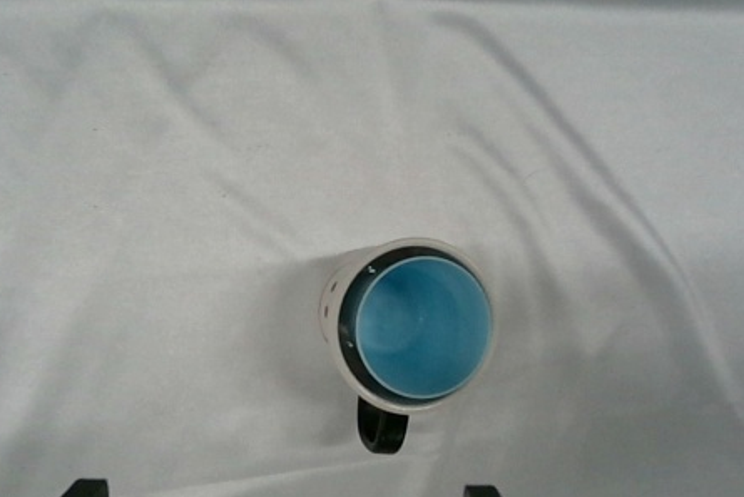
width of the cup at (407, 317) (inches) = 3
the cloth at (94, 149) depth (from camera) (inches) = 16
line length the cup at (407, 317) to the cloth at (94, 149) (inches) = 9
